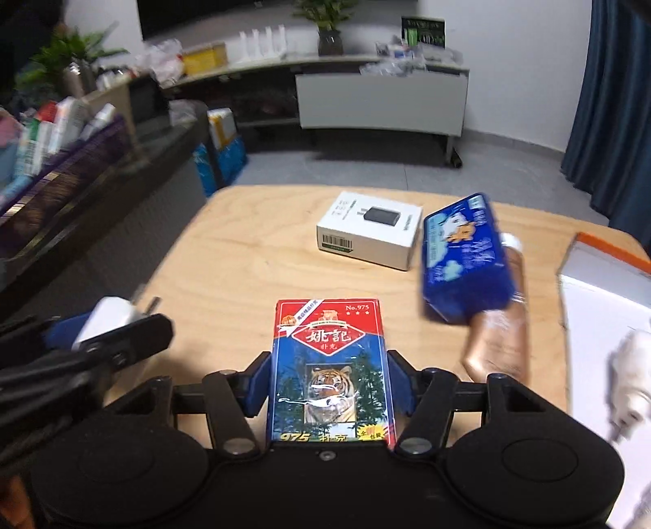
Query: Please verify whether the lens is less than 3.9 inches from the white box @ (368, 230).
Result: no
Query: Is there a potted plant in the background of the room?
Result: Yes, there is a potted plant in the background.
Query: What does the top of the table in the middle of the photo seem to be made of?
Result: Light wood
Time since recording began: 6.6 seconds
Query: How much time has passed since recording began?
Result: 6.6 seconds have passed since recording began.
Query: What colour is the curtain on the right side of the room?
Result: Dark blue
